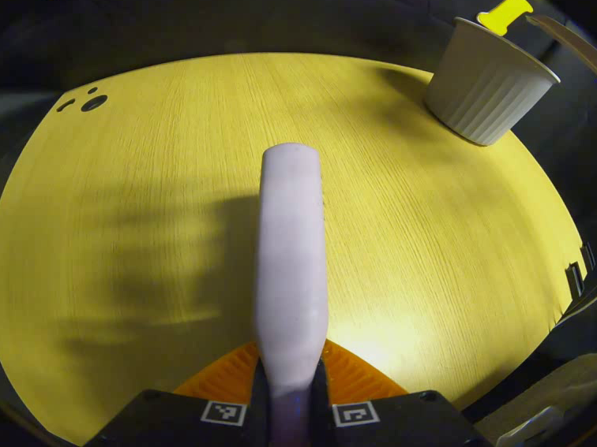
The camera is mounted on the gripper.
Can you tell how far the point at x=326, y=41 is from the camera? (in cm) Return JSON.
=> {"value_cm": 36.1}
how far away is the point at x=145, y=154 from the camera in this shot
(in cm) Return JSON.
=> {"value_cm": 23.5}
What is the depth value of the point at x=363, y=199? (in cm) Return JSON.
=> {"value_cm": 24.1}
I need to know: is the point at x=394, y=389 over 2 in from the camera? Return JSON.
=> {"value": true}
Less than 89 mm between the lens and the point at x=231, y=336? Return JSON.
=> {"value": false}
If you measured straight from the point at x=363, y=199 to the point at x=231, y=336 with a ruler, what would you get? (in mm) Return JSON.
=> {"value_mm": 183}
